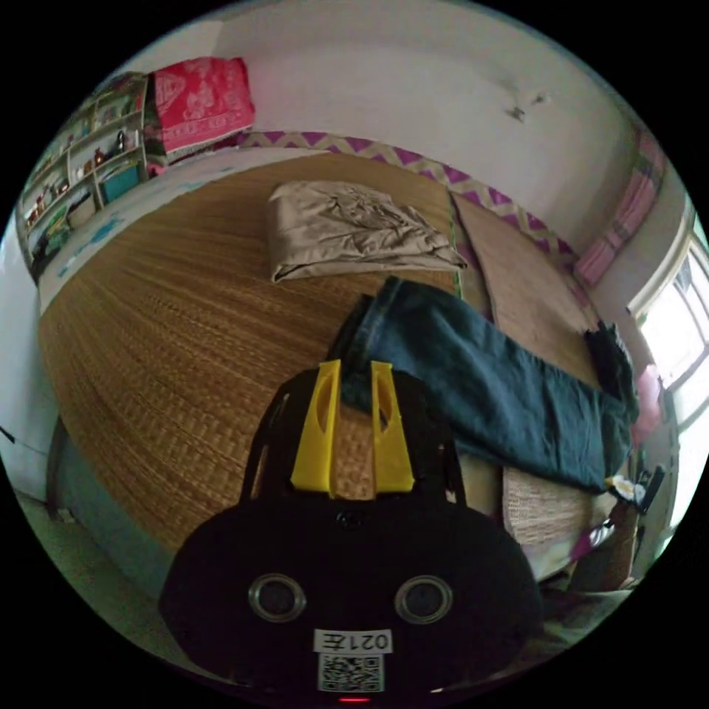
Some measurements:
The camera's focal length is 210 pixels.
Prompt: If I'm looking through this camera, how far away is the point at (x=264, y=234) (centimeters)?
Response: About 35.6 centimeters from the camera.

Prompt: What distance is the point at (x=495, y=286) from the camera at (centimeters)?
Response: Maybe 47.4 centimeters.

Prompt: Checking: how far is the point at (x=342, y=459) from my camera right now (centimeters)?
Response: About 19.3 centimeters from the camera.

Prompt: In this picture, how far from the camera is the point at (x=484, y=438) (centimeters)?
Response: 22.8 centimeters, roughly.

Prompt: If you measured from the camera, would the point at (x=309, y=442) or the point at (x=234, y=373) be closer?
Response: Going with the point at (x=309, y=442).

